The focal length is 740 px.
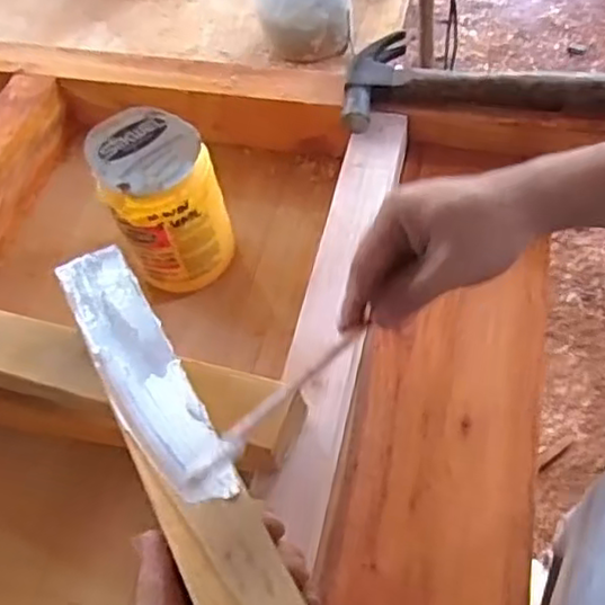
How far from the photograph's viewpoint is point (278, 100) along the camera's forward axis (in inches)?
29.08

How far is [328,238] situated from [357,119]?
4.93 inches

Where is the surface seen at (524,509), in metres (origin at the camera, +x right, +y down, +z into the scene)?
(0.164, 0.151, 0.545)

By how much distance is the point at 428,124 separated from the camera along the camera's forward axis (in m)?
0.710

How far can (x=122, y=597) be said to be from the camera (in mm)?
584

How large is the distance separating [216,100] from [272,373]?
0.297 m

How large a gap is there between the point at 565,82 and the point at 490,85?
0.233 feet

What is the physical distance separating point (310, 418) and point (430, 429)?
0.100 metres

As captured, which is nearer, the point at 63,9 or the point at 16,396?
the point at 16,396

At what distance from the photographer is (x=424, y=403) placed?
1.944ft

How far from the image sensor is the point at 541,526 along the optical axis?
1365mm

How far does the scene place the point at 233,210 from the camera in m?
0.773

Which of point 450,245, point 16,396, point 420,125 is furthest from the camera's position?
point 420,125

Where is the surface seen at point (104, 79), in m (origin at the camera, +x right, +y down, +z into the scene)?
(-0.206, -0.234, 0.773)

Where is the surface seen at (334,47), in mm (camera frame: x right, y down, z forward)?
(37, -301, 849)

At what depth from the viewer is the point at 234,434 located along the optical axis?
1.388ft

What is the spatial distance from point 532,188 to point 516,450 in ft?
0.756

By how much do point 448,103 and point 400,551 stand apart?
41.0cm

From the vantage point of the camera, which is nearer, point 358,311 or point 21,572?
point 358,311

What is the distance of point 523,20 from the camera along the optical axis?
209.4cm

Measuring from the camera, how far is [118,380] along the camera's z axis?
507 millimetres

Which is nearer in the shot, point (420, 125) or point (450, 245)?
point (450, 245)

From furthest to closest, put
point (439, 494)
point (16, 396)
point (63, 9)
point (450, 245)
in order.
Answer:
1. point (63, 9)
2. point (16, 396)
3. point (439, 494)
4. point (450, 245)
